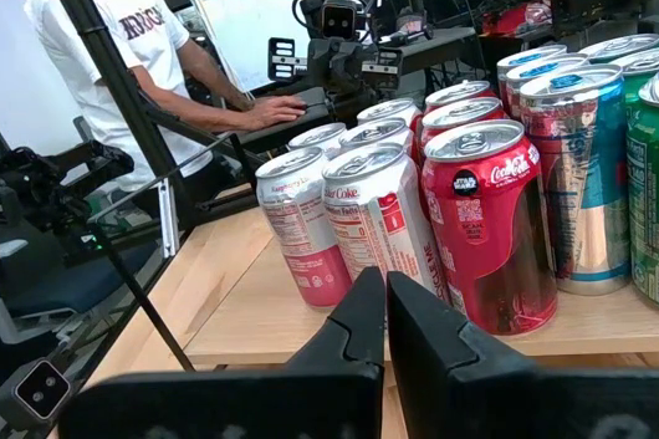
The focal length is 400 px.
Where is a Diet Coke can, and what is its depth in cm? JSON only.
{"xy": [290, 175], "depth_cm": 28.9}
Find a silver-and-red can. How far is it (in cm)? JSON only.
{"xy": [466, 88], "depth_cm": 34.0}
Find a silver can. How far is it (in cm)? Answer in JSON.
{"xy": [373, 204], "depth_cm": 23.1}
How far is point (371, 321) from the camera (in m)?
0.073
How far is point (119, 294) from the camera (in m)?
1.521
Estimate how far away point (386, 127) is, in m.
0.316
